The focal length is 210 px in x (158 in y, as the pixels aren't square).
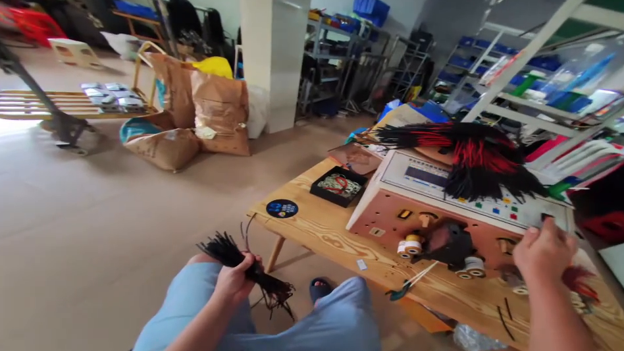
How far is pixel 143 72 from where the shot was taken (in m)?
2.466

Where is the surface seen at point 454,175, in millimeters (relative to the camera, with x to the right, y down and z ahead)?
(316, 0, 418)

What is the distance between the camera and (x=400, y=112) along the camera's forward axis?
1.090 metres

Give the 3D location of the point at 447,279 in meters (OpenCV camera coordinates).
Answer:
(0.403, 0.415, 0.528)

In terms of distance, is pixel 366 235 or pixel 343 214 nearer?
pixel 366 235

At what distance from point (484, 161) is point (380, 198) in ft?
0.861

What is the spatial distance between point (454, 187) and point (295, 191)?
0.488 metres

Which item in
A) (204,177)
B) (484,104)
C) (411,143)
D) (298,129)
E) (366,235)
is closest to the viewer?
(411,143)

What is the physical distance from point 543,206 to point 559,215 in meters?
0.041

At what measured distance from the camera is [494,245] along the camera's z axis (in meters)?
0.397

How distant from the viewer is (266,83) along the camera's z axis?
2.134 metres

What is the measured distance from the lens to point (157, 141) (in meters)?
1.856

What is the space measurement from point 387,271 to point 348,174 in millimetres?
493

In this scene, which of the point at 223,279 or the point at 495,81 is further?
the point at 495,81

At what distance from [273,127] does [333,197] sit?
213.9cm

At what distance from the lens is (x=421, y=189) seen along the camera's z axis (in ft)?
1.389

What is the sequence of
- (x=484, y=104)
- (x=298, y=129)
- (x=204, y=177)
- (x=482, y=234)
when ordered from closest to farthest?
1. (x=482, y=234)
2. (x=484, y=104)
3. (x=204, y=177)
4. (x=298, y=129)

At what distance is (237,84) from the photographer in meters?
1.818

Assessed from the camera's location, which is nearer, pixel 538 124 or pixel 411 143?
pixel 411 143

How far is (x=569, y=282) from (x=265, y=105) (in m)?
2.656

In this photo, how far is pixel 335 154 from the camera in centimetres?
101.5

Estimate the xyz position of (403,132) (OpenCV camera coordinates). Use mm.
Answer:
(241, -148, 530)

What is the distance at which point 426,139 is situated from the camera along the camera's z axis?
1.637 ft
